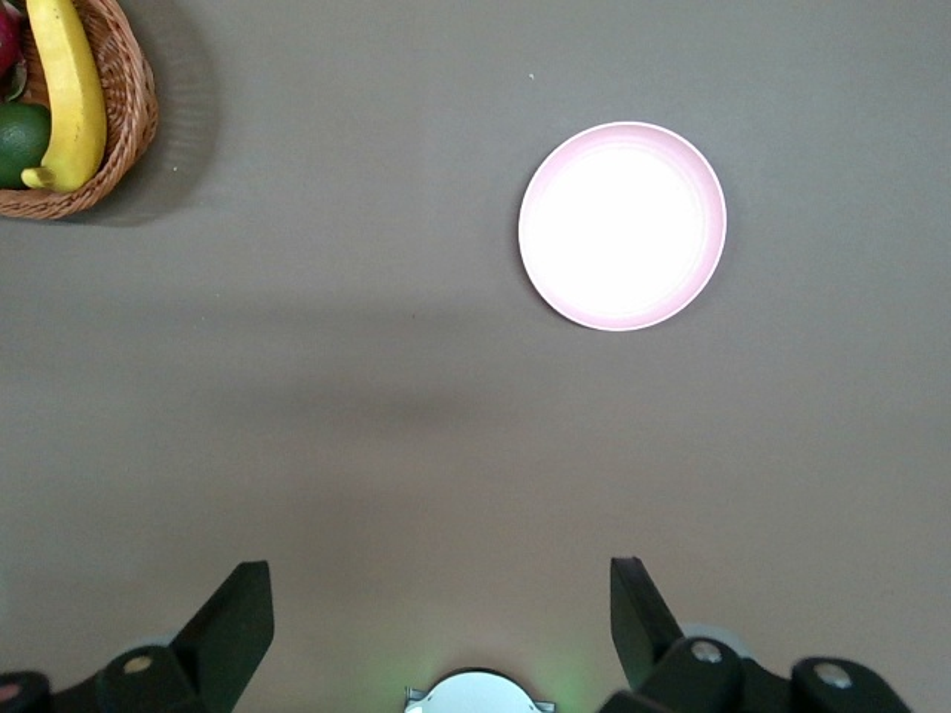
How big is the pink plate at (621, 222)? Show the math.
Actual size ≈ 19.7 cm
Opposite edges: (622, 122), (622, 330)
Size in pixels = 330 - 122 = 208 px
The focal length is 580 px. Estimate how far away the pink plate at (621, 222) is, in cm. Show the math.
Depth = focal length · actual size / size in pixels = 580 · 19.7 / 208 = 54.9 cm
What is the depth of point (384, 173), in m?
0.58
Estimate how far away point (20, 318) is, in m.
0.64
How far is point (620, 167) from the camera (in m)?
0.55
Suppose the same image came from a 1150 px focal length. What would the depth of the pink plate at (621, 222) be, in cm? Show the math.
Depth = focal length · actual size / size in pixels = 1150 · 19.7 / 208 = 108.9 cm
